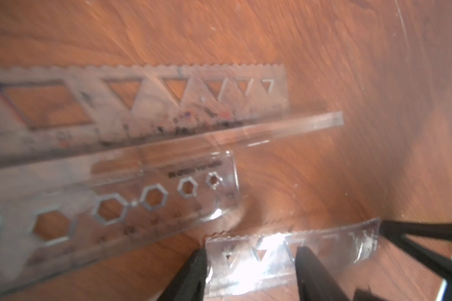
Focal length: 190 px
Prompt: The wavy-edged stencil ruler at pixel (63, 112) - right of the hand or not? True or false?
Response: False

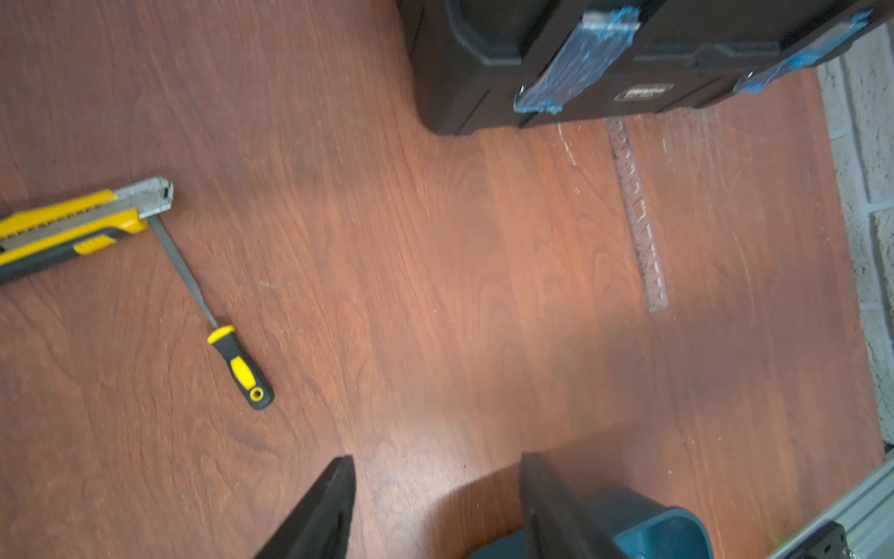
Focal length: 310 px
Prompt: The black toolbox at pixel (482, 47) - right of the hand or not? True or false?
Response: True

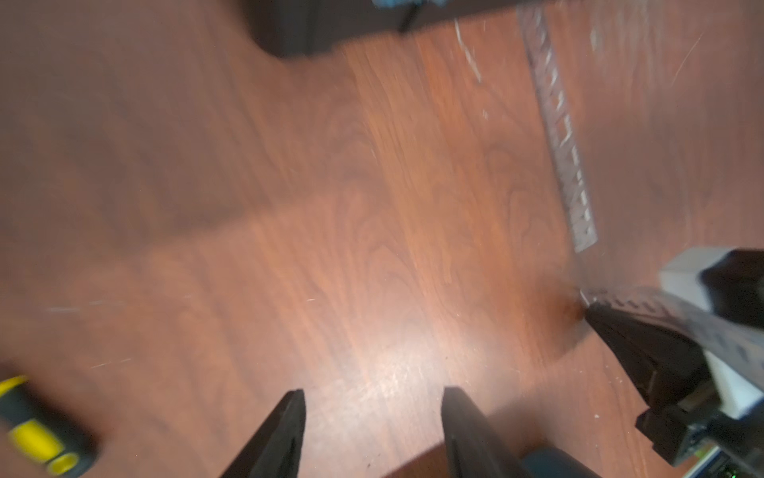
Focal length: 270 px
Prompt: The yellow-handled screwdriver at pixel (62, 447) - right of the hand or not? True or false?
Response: False

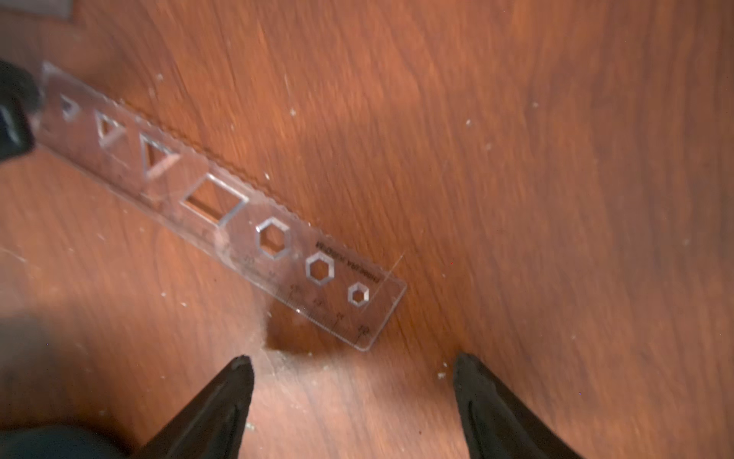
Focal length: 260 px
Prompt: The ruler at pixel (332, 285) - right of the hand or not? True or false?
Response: False

